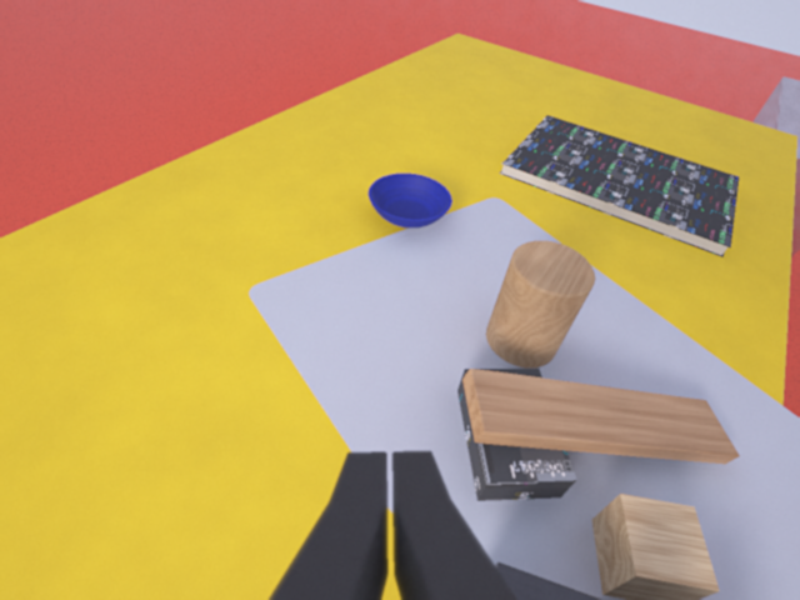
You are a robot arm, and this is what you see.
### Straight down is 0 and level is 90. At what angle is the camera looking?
44°.

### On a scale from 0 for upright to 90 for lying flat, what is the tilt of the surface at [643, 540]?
90°.

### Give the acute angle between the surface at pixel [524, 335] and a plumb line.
0°.

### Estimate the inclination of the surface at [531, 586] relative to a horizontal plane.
0°.

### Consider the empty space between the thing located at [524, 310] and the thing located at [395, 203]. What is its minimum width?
11 cm.

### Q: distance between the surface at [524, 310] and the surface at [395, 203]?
21 cm.

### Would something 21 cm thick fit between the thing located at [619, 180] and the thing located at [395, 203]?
No.

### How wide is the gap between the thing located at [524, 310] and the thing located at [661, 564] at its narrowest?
11 cm.

